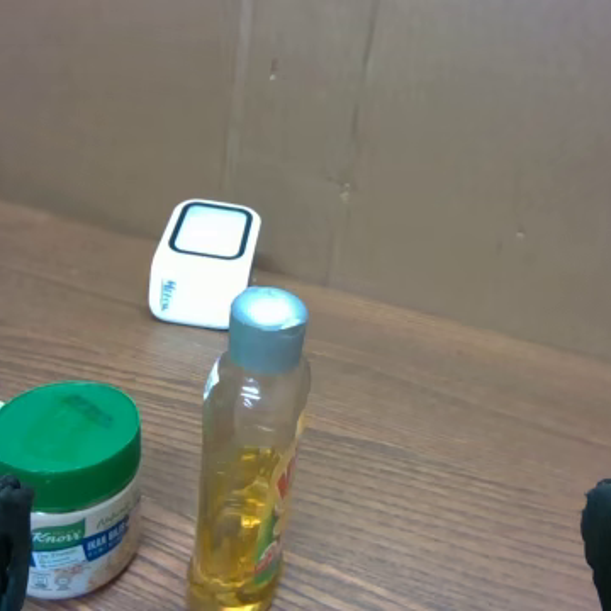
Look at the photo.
A crop window is centered on the bottle located at (260, 375). To re-center it on the jar located at (63, 433), which way should it slide, right or left? left
In which direction, leftward or rightward from the camera, would a sideways sweep of the bottle located at (260, 375) bring it into contact with the jar located at (63, 433)? leftward
